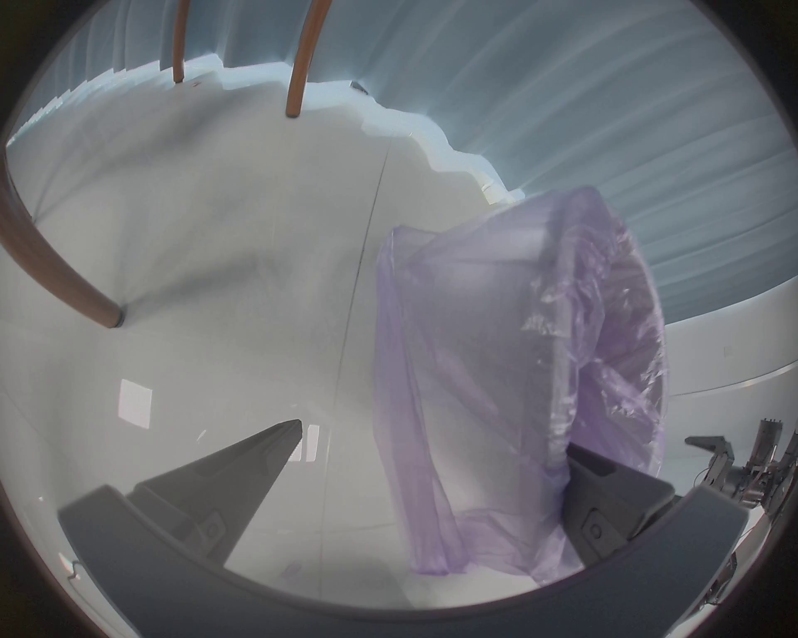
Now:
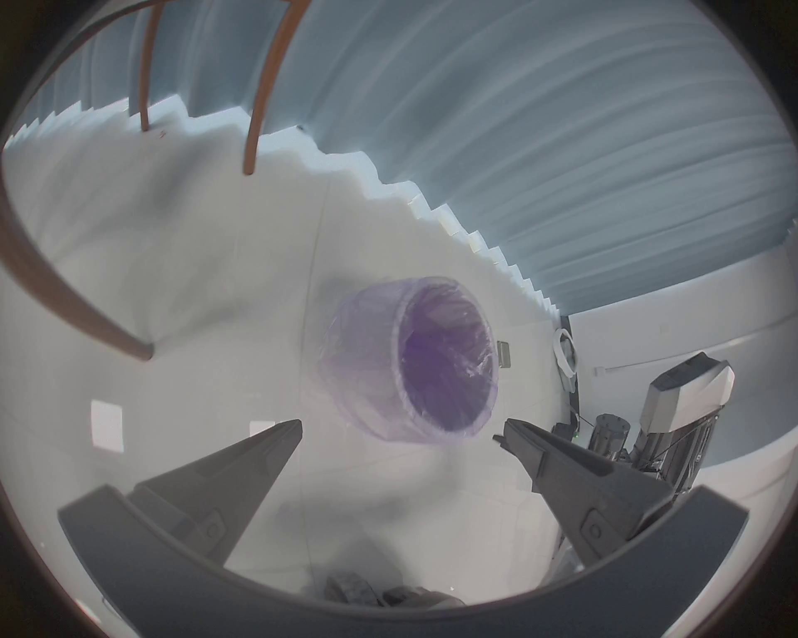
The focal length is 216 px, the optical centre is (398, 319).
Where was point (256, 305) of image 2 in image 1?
[281, 269]
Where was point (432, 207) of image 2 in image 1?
[508, 188]
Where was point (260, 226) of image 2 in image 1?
[301, 172]
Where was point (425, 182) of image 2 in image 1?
[502, 157]
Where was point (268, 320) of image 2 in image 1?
[296, 292]
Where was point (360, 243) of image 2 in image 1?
[430, 211]
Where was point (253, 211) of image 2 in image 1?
[294, 156]
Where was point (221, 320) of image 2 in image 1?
[225, 285]
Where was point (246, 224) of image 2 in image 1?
[282, 168]
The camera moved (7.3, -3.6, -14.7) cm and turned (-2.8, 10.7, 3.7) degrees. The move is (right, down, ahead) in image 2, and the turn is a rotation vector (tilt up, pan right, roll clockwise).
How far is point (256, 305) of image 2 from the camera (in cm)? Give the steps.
Match in image 1: (281, 269)
Lens distortion: too large to triangulate
Depth by eye ≈ 35.3 cm
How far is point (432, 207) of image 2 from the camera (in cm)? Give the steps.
Match in image 1: (508, 188)
Lens distortion: too large to triangulate
Depth by eye ≈ 71.4 cm
